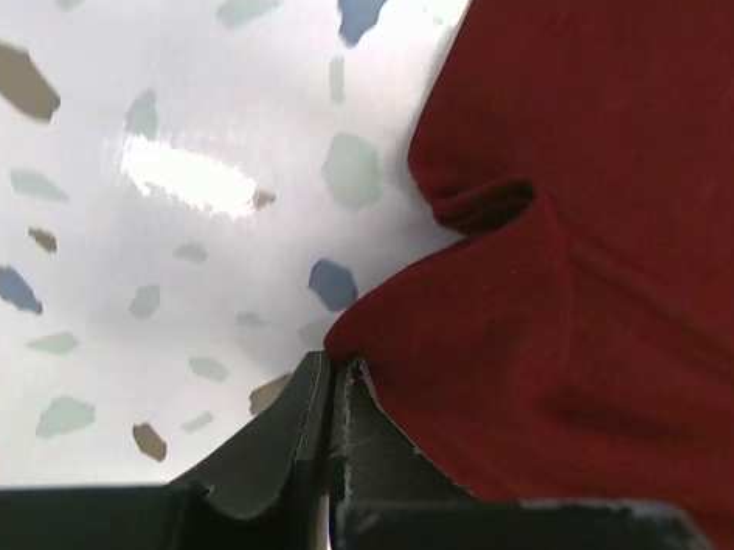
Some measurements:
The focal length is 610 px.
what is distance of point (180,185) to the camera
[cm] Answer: Approximately 15.5cm
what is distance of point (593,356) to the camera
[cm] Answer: Approximately 16.6cm
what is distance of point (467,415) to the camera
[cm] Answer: Approximately 16.8cm
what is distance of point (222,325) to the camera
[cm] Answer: Approximately 16.9cm
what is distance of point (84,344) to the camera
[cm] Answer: Approximately 17.1cm
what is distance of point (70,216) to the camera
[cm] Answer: Approximately 15.7cm
